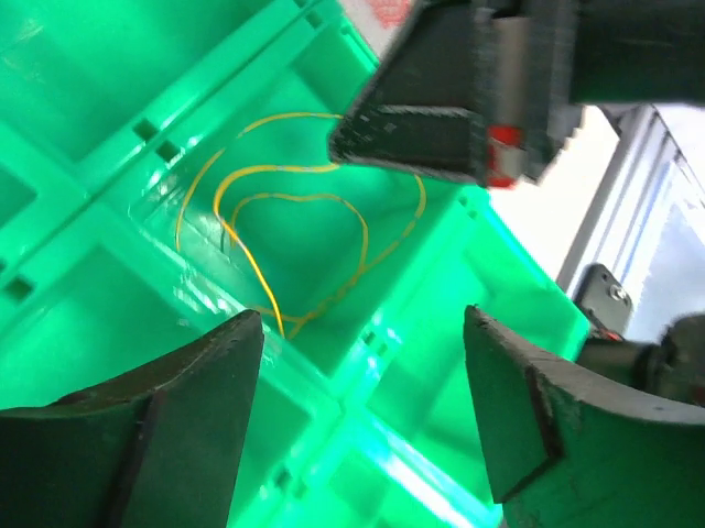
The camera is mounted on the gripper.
(1) Tell me which of pixel (18, 352) and pixel (532, 200) is more distant from the lens.
Solution: pixel (532, 200)
(2) Estimate depth: pixel (111, 105). Report lengths in inches.
Solution: 8.4 inches
(3) Roughly how far is pixel (18, 352) from pixel (241, 185) in the actual scene? Report lengths in inches.
Solution: 5.2 inches
